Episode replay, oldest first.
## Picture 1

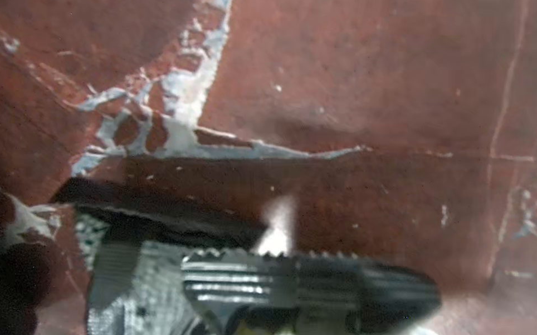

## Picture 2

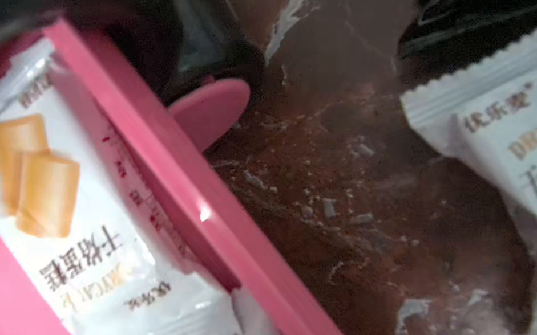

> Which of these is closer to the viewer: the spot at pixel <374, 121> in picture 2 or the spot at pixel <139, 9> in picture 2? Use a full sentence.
Looking at the spot at pixel <374, 121> in picture 2 and the spot at pixel <139, 9> in picture 2, the camera sits closer to the spot at pixel <139, 9> in picture 2.
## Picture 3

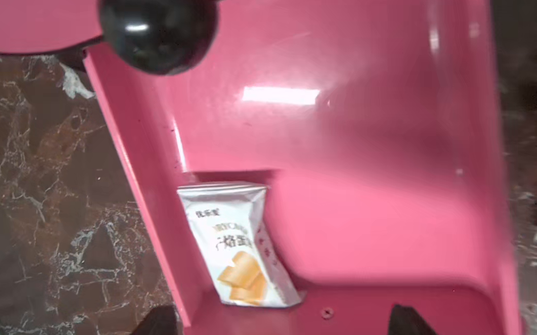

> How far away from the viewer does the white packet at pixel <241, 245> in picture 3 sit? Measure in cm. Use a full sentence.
The range from the camera to the white packet at pixel <241, 245> in picture 3 is 19.6 cm.
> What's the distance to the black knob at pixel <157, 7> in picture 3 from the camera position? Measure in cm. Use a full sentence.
By my estimate, the black knob at pixel <157, 7> in picture 3 is 7.9 cm from the camera.
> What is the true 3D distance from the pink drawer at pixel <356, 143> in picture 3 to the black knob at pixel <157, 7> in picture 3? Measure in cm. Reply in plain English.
Straight-line distance, the pink drawer at pixel <356, 143> in picture 3 to the black knob at pixel <157, 7> in picture 3: 11.7 cm.
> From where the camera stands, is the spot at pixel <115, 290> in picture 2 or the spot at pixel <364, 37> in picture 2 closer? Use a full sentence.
The spot at pixel <115, 290> in picture 2 and the spot at pixel <364, 37> in picture 2 differ in depth, and the closer of them is the spot at pixel <115, 290> in picture 2.
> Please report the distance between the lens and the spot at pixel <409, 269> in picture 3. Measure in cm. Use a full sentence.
The camera is separated from the spot at pixel <409, 269> in picture 3 by 18.9 cm.
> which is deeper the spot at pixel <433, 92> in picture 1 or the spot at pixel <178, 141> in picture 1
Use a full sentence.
Of the spot at pixel <433, 92> in picture 1 and the spot at pixel <178, 141> in picture 1, the one sitting further away is the spot at pixel <178, 141> in picture 1.
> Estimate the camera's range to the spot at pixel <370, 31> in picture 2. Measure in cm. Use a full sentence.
The camera sees the spot at pixel <370, 31> in picture 2 at a depth of 15.2 cm.
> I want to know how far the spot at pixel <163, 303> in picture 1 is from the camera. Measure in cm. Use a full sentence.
The spot at pixel <163, 303> in picture 1 appears at a camera distance of 9.5 cm.
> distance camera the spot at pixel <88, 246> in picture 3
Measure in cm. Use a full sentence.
The distance from the camera to the spot at pixel <88, 246> in picture 3 comes out to 32.7 cm.
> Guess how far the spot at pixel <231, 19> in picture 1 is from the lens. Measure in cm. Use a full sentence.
The camera sees the spot at pixel <231, 19> in picture 1 at a depth of 9.3 cm.
